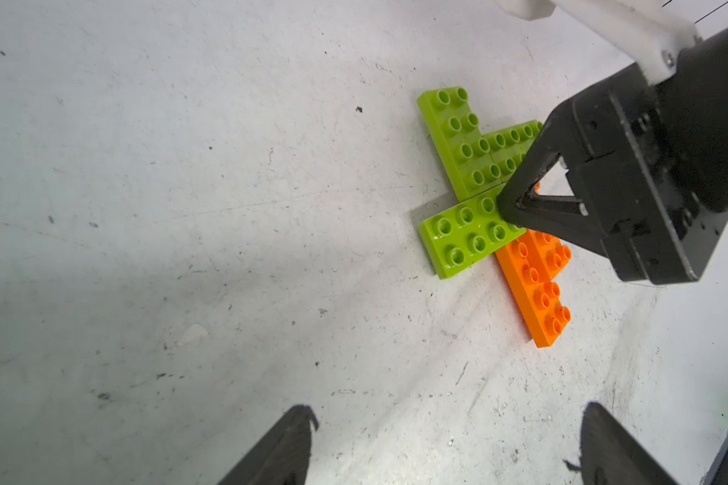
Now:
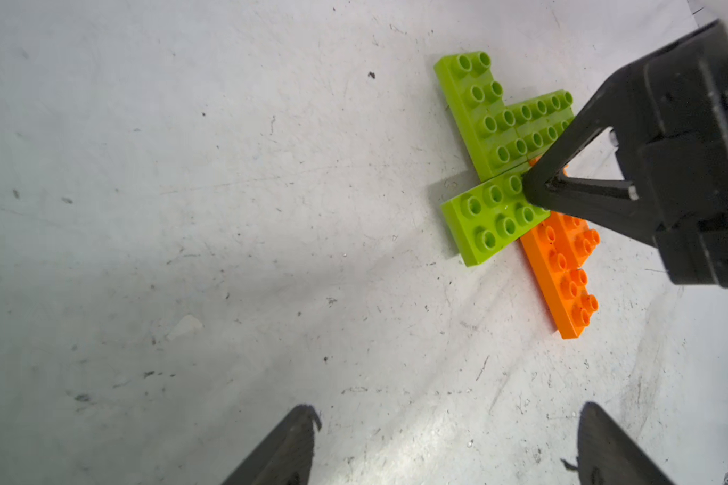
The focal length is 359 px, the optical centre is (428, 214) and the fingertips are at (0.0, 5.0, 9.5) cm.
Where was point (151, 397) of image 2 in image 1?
[163, 396]
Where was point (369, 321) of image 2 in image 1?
[356, 329]
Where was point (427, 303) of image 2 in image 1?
[410, 313]
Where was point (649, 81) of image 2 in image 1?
[577, 113]
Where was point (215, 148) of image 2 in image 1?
[220, 177]
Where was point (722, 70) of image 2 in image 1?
[636, 101]
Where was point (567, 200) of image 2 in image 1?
[533, 217]
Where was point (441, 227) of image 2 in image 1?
[421, 244]
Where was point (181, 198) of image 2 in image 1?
[190, 221]
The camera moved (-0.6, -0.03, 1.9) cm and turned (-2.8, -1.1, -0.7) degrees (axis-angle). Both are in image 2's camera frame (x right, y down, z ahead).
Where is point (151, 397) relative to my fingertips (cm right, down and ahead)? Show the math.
Match in image 1: (163, 396)
Lens distortion: small
Corrected for the turn = (163, 396) rotated by (2.8, 1.1, 0.7) degrees = (177, 369)
Disparity in y = 369 - 397 = -28 px
Pixels from centre = 369 - 214 = 155 px
Depth = (focal length · move down - pixels from centre · move ahead) / disparity = (359 · (-0.03) - 155 · 1.9) / (-28) = (-10.77 - 294.5) / (-28) = -305.27 / (-28) = 10.9 cm
Right of the camera ≈ -8.5 cm
Down from the camera ≈ 5.2 cm
Offset = (right, down, depth) - fingertips = (-8.5, 5.2, 10.9) - (0.0, 5.0, 9.5) = (-8.5, 0.2, 1.4) cm
If I closed now, would that point be between the fingertips? no
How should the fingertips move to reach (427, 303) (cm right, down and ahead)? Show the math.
Match in image 1: (410, 313)
Lens distortion: small
Corrected for the turn = (410, 313) rotated by (2.8, 1.1, 0.7) degrees = (416, 294)
Disparity in x = 416 - 427 = -11 px
Pixels from centre = 416 - 428 = -12 px
Depth = (focal length · move right - pixels from centre · move ahead) / disparity = (359 · (-0.6) - (-12) · 1.9) / (-11) = (-215.4 - (-22.8)) / (-11) = -192.6 / (-11) = 17.5 cm
Right of the camera ≈ -0.1 cm
Down from the camera ≈ 4.1 cm
Offset = (right, down, depth) - fingertips = (-0.1, 4.1, 17.5) - (0.0, 5.0, 9.5) = (-0.1, -0.9, 8.0) cm
If I closed now, would that point be between the fingertips? no
